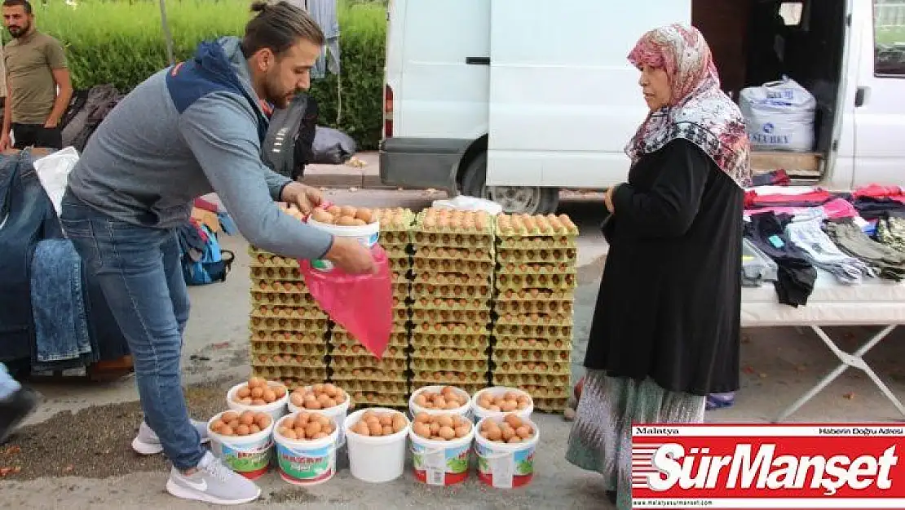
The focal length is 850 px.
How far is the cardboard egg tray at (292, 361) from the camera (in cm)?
430.5
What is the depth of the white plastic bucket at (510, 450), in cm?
359.0
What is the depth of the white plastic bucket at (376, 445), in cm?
363.1
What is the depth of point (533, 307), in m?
4.211
